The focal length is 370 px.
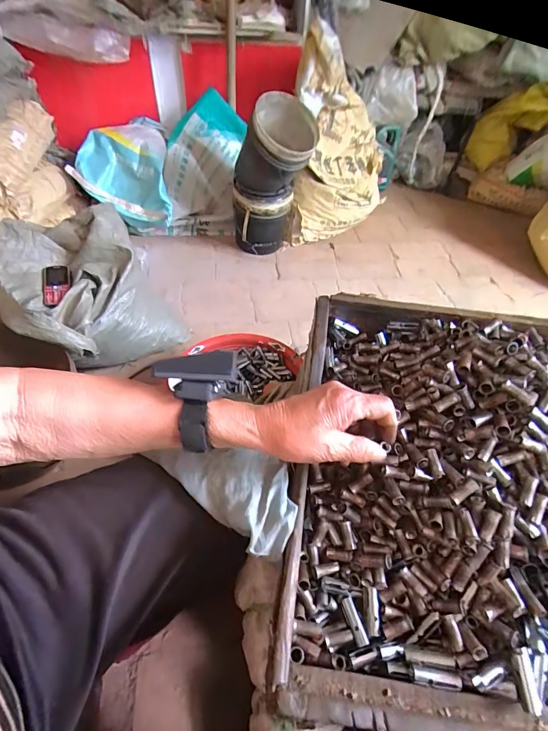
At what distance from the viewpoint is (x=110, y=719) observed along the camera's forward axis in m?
0.591

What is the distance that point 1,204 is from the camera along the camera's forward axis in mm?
1002

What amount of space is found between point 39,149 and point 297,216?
2.973ft

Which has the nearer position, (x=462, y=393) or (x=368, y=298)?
(x=462, y=393)

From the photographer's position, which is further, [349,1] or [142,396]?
[349,1]

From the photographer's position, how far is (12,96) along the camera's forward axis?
105.0cm

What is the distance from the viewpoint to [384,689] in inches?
11.09

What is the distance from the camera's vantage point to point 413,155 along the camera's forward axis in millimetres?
1888

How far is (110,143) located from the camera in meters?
1.235

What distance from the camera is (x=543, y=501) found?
0.304 meters

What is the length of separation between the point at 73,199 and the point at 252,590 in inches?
57.14

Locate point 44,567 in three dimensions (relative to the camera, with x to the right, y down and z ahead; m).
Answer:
(-0.210, 0.185, 0.336)

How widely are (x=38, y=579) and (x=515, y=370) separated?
1.560 ft

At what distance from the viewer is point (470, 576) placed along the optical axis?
0.306 m

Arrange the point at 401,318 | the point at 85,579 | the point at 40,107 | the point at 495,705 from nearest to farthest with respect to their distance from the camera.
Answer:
the point at 495,705, the point at 85,579, the point at 401,318, the point at 40,107

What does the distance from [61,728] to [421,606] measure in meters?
0.322

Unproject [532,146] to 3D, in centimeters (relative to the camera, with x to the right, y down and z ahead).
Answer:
(118.8, -100.5, 167.9)

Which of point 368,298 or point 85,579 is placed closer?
point 85,579

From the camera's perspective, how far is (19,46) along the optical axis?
1.041 meters

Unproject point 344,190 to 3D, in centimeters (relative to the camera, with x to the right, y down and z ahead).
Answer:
(27.8, -69.2, 144.4)

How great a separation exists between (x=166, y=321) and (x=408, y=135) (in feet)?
5.430

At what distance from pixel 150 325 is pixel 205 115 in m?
0.882

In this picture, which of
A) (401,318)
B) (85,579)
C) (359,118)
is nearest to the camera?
(85,579)
